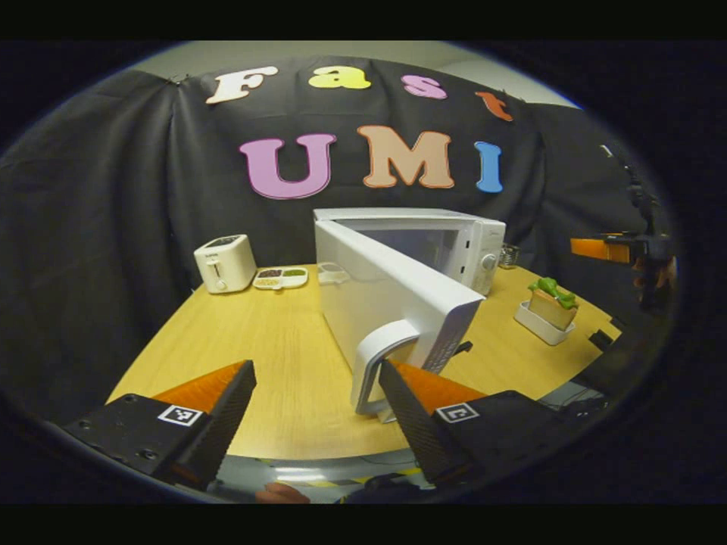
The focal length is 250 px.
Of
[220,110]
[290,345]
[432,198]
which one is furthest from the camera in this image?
[432,198]

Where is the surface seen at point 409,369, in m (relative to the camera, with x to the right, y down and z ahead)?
(0.029, 0.065, 0.132)

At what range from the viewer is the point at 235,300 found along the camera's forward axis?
542 millimetres

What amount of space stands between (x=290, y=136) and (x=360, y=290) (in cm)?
68.6

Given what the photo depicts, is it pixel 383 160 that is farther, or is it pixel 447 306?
pixel 383 160

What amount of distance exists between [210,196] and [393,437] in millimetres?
854

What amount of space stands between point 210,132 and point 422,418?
91.3cm

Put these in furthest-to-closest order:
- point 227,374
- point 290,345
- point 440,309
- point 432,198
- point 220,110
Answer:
point 432,198, point 220,110, point 290,345, point 440,309, point 227,374

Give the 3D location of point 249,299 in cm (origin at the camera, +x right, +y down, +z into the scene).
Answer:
(-28.1, 7.7, 55.0)

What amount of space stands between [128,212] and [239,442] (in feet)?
2.433

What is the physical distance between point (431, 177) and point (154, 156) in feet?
3.197

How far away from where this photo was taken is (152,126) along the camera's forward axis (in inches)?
16.45

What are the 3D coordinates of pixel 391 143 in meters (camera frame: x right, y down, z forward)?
(0.119, -0.500, 0.724)

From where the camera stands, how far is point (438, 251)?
1.964 ft

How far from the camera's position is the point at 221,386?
0.091m

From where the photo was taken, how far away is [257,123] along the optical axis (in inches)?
23.18

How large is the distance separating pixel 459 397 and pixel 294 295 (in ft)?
1.757

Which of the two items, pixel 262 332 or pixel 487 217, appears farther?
pixel 487 217

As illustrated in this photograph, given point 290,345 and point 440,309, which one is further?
point 290,345

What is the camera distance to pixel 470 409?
7.6cm

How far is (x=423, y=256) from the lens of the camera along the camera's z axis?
0.601 m

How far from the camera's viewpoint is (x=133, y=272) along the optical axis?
48.0cm

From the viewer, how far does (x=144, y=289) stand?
0.530 meters
